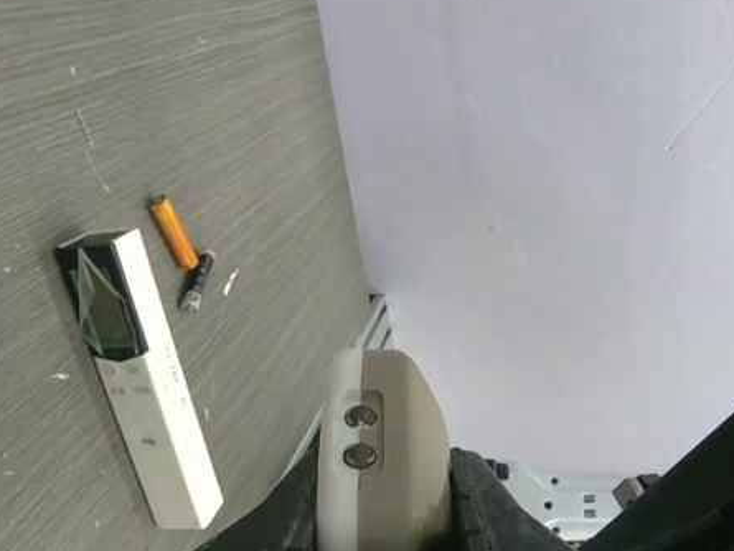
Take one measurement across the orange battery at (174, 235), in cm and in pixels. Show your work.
Actual size ≈ 4.4 cm
Edge pixels: (155, 197), (192, 269)
Size in pixels = sqrt((192 - 155)^2 + (269 - 197)^2) = 81 px
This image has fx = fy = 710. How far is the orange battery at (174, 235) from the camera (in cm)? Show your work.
Distance = focal length * actual size / size in pixels = 710 * 4.4 / 81 = 38.6 cm
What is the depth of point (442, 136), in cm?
68.7
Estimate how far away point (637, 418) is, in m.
0.81
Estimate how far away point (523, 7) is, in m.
0.62
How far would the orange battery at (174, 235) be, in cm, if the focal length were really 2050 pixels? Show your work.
Distance = focal length * actual size / size in pixels = 2050 * 4.4 / 81 = 111.4 cm
